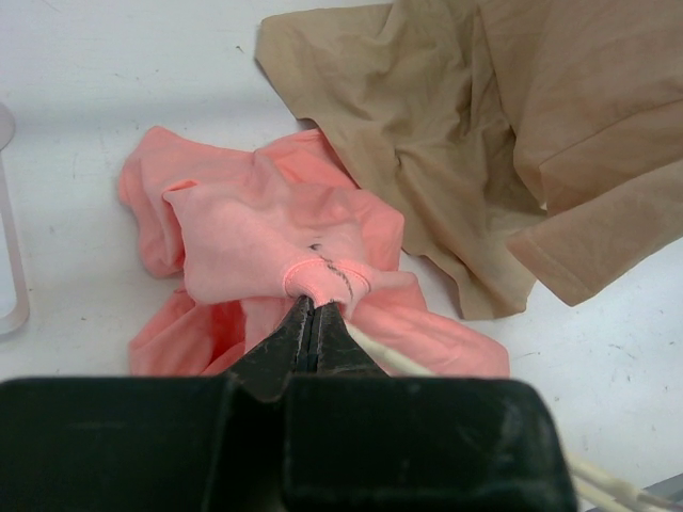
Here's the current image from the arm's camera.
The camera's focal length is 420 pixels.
> So how far is the point at column 101, row 257 from the point at column 454, row 228? I need it in inches. Tell me briefly.
approx 13.0 in
> For the log: distance between the point at column 411, row 105 and the point at column 313, row 35? I need it in inches. Tell me briefly.
Around 5.1 in.
> depth of the point at column 195, row 22
I need it in inches. Answer in a sentence.
The point at column 195, row 22 sits about 17.3 in away.
> What is the distance between the point at column 139, row 43 and the point at column 409, row 233, measured point to point? I need it in inches. Tell me briefly.
Roughly 13.1 in.
> Find the depth of the point at column 139, row 43. I need it in inches. Answer in a sentence.
It's about 16.4 in away.
